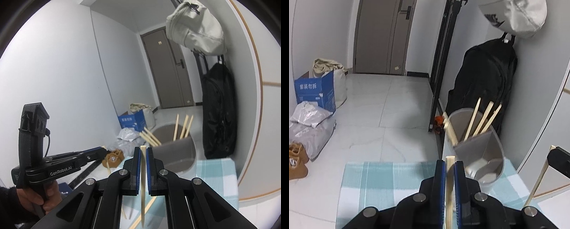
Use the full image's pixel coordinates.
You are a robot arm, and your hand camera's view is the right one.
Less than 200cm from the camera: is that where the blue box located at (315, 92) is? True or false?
True
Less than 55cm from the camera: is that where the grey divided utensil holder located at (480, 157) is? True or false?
True
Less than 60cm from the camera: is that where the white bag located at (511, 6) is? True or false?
True
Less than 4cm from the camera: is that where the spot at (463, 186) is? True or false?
False
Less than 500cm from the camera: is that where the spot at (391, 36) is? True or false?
True
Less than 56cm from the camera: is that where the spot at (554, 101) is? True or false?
True
